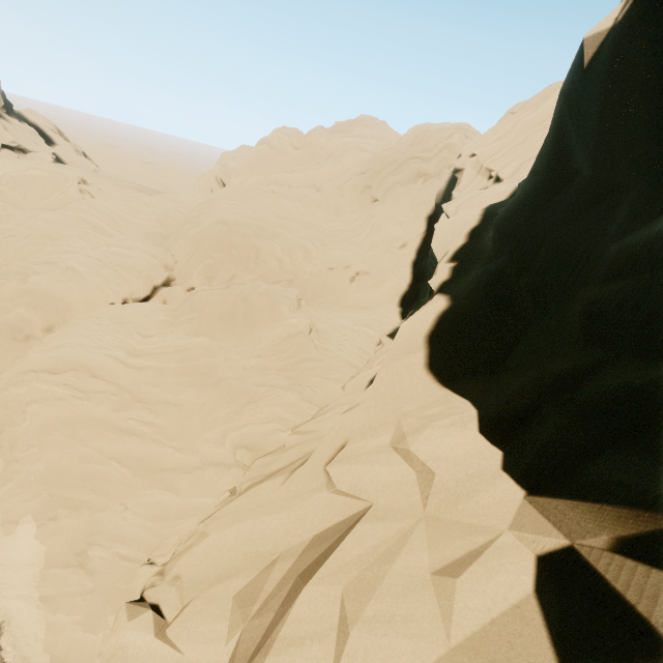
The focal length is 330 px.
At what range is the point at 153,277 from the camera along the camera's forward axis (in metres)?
25.6

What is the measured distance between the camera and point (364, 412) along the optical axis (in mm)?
5723

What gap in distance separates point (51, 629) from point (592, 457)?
24178 mm

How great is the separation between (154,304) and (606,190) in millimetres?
24952

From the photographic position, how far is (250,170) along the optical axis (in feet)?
105

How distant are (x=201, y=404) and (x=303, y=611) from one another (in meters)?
16.9

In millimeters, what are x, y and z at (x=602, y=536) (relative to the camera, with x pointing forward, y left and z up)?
(2664, -2177, -1644)

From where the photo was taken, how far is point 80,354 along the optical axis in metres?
19.2

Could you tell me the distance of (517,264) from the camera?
484cm

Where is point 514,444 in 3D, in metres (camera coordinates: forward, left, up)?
(4.05, -2.23, -1.39)

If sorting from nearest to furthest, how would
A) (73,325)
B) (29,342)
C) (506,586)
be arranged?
(506,586)
(73,325)
(29,342)

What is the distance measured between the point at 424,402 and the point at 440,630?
2.87m

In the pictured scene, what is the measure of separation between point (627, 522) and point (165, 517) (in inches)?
773

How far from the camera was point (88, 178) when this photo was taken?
222 feet

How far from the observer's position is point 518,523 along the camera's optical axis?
3527 mm

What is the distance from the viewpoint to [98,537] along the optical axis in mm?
15789

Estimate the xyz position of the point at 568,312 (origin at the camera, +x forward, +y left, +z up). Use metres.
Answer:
(4.05, -2.89, 0.23)

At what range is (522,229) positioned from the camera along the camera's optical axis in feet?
15.9

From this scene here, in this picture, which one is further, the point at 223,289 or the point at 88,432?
the point at 223,289

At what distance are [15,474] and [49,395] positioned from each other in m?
7.00

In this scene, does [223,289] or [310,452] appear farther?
[223,289]

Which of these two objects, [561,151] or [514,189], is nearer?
[561,151]

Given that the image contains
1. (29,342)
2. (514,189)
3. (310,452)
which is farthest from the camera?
(29,342)
